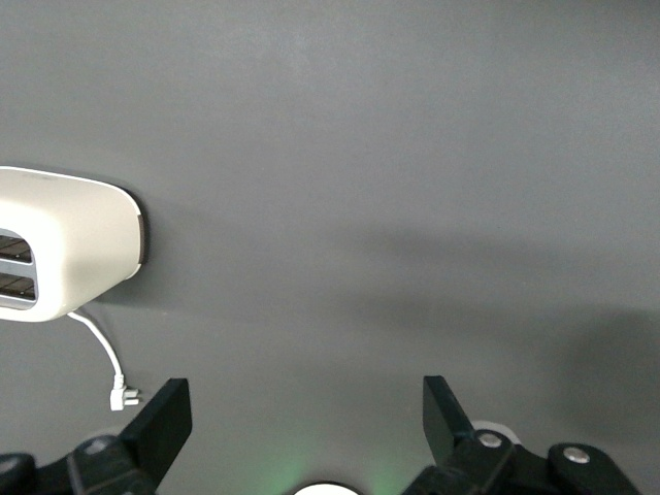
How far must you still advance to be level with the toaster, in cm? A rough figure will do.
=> 24 centimeters.
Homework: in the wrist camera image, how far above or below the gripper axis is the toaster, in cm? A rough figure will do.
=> Up by 5 centimeters.
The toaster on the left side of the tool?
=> Yes.
